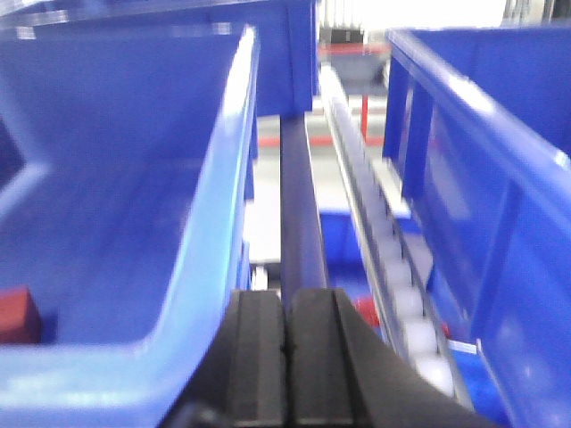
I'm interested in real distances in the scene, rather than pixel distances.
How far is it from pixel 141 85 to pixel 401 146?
12.25 inches

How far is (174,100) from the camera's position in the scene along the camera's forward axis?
0.530 m

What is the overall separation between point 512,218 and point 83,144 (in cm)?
49.3

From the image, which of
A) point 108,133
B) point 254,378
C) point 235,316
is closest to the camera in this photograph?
point 254,378

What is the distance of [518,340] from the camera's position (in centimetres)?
26.9

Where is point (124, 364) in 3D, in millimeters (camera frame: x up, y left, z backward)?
(-43, 42, -116)

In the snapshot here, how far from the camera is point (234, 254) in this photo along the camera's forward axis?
0.521 feet

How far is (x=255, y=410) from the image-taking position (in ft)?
0.232

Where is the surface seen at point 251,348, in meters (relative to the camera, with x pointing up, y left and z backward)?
(-0.029, 0.007, -0.087)

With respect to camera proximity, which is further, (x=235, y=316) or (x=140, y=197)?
(x=140, y=197)

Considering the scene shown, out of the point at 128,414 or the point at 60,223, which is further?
the point at 60,223

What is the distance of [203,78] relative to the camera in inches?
20.43

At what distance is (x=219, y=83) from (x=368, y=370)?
0.483 metres

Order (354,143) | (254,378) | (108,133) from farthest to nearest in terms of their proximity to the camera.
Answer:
(354,143), (108,133), (254,378)

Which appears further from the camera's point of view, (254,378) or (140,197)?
(140,197)

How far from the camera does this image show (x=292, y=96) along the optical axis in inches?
25.32

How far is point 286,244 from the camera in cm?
39.3

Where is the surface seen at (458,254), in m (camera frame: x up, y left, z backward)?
(-0.044, -0.138, -0.357)

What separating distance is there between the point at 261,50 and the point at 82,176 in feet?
0.929

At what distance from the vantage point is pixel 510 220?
255mm

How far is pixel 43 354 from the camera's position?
119mm

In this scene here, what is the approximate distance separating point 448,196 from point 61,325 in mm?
326
